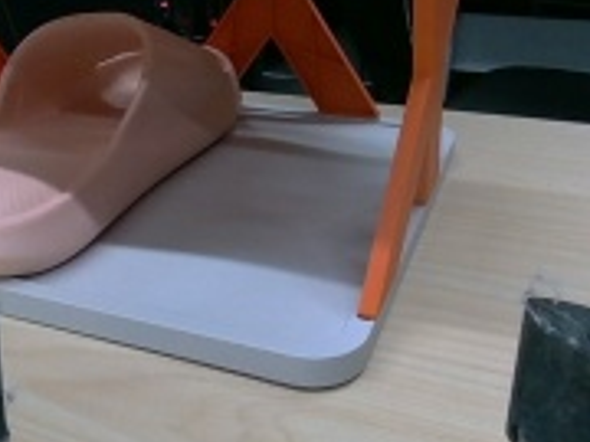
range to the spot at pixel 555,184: 409mm
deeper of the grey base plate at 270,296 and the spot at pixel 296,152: the spot at pixel 296,152
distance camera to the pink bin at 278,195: no pink bin visible
